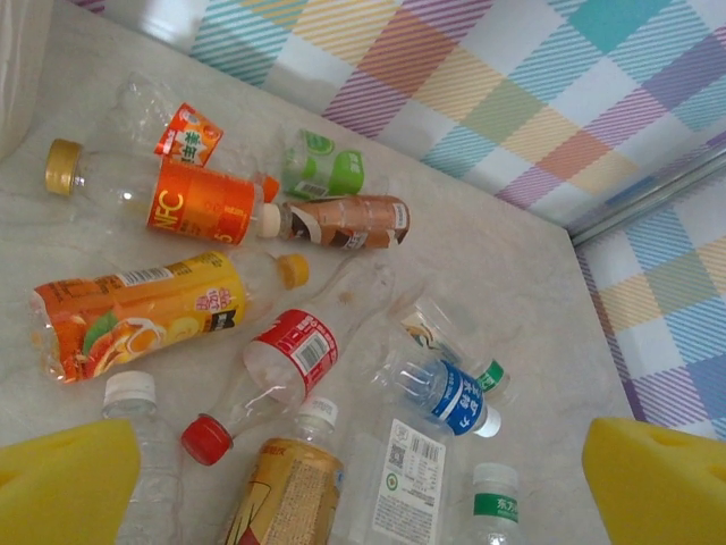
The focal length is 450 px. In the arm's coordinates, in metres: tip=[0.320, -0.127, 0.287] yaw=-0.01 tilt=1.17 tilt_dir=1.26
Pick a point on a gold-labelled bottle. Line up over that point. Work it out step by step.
Gold-labelled bottle: at (285, 500)
Where the gripper would land: (108, 539)
Gap right in the image ≈ 0.086 m
Gap up in the image ≈ 0.021 m
Image right, in the arm's axes = (cos(yaw), sin(yaw)) = (cos(-0.01), sin(-0.01)) = (1.000, -0.010)
Image up, in the arm's axes = (-sin(yaw), cos(yaw)) = (0.010, 1.000)
Move = gap right · image right + gap up · image up = 0.086 · (1.000, -0.010) + 0.021 · (0.010, 1.000) = (0.086, 0.020) m
Target = tip + move = (0.320, -0.127) + (0.086, 0.020) = (0.406, -0.107) m
Distance to move = √(0.086² + 0.020²) = 0.088 m
Already lined up (within 0.02 m)? 0.088 ≥ 0.02, so no
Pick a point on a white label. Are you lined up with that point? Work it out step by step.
White label: at (407, 483)
Where the gripper would land: (108, 539)
Gap right in the image ≈ 0.197 m
Gap up in the image ≈ 0.044 m
Image right, in the arm's axes = (cos(yaw), sin(yaw)) = (cos(-0.01), sin(-0.01)) = (1.000, -0.010)
Image up, in the arm's axes = (-sin(yaw), cos(yaw)) = (0.010, 1.000)
Move = gap right · image right + gap up · image up = 0.197 · (1.000, -0.010) + 0.044 · (0.010, 1.000) = (0.197, 0.042) m
Target = tip + move = (0.320, -0.127) + (0.197, 0.042) = (0.517, -0.085) m
Distance to move = √(0.197² + 0.042²) = 0.201 m
Lined up (within 0.02 m)? 0.201 ≥ 0.02, so no
